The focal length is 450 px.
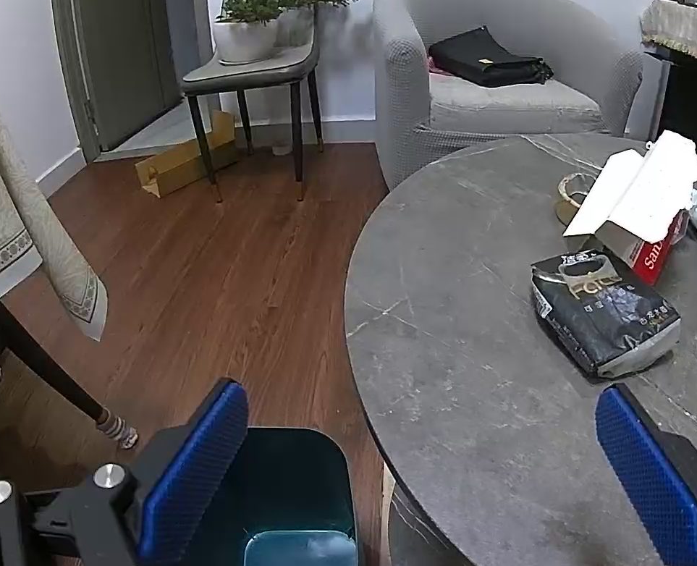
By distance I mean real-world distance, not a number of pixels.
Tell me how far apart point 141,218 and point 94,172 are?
747 mm

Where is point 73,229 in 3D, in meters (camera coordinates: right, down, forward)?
(-1.062, -0.182, 1.456)

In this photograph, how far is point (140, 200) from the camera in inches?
61.31

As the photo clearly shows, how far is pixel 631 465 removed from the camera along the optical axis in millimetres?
84

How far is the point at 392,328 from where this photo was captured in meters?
0.221

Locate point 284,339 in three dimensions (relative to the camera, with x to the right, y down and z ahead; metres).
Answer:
(-0.140, 0.120, 0.949)

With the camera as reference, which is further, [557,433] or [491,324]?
[491,324]

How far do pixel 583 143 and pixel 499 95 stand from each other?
74.5 cm

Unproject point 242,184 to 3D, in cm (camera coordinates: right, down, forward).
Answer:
(-38.8, -34.6, 155.1)

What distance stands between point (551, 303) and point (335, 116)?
5.445 feet

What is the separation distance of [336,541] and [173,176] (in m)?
1.380

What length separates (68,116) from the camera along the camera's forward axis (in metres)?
1.809

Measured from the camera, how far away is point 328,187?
57.80 inches

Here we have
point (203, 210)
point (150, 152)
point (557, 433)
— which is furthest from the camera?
point (150, 152)

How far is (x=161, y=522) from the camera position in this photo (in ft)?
0.229

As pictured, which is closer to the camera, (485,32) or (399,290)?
(399,290)

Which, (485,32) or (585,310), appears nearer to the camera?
(585,310)

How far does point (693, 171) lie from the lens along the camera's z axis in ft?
0.586

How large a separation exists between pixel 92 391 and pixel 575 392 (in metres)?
0.991

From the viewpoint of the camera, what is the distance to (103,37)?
1835 millimetres

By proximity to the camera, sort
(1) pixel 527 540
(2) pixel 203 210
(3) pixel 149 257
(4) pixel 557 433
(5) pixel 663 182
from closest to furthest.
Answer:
(1) pixel 527 540 < (4) pixel 557 433 < (5) pixel 663 182 < (3) pixel 149 257 < (2) pixel 203 210

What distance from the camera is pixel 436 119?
101.0 cm

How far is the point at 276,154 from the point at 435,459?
1.700 meters
